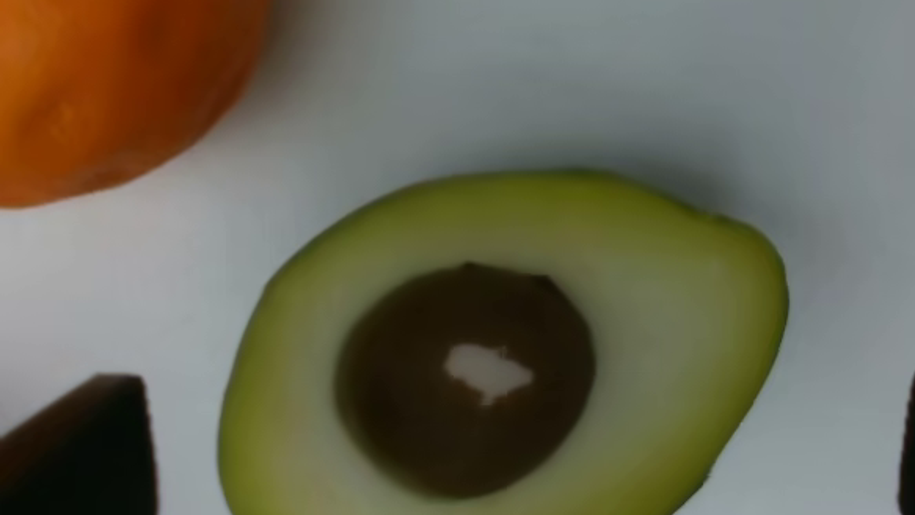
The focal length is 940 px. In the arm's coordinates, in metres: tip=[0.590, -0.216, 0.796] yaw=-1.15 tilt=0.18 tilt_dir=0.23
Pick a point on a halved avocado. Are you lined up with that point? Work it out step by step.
Halved avocado: pixel (506, 365)
Spot straight below the gripper: (528, 357)
Offset right in the image ~ -0.003 m
Offset up in the image ~ -0.002 m
Image right, in the arm's axes = (cos(yaw), sin(yaw)) = (cos(-1.15), sin(-1.15)) = (0.408, -0.913)
Image up, in the arm's axes = (-sin(yaw), cos(yaw)) = (0.913, 0.408)
Move = offset right * image right + offset up * image up = -0.003 * (0.408, -0.913) + (-0.002) * (0.913, 0.408) = (-0.003, 0.002) m
Target = tip + move = (0.590, -0.216) + (-0.003, 0.002) = (0.587, -0.214) m
Length of the move = sqrt((-0.003)**2 + 0.002**2) = 0.004 m
Lined up (within 0.02 m)? 0.004 < 0.02, so yes
